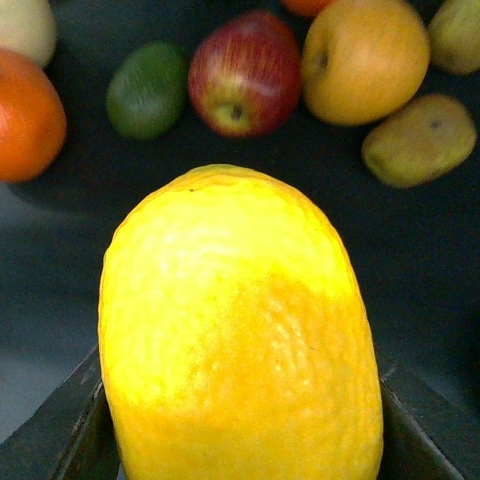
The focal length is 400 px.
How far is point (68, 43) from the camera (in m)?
0.361
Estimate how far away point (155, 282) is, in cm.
6.7
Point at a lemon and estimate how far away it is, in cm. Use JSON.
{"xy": [238, 331], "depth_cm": 6.3}
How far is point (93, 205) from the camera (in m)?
0.319
